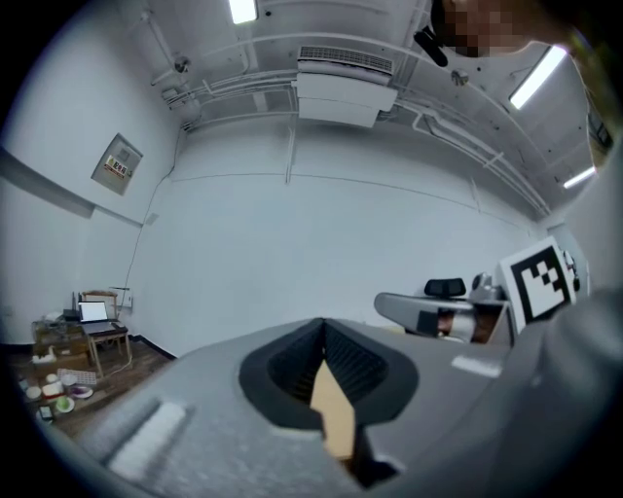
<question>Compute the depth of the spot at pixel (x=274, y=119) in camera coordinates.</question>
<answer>1.6m</answer>
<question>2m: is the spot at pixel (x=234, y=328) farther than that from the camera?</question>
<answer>no</answer>
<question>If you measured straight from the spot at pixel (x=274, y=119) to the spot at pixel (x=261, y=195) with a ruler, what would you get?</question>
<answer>1.3m</answer>
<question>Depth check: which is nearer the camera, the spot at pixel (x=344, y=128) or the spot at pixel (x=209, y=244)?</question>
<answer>the spot at pixel (x=209, y=244)</answer>
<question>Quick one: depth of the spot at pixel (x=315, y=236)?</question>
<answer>1.3m</answer>
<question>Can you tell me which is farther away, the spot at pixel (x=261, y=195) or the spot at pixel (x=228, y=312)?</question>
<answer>the spot at pixel (x=261, y=195)</answer>
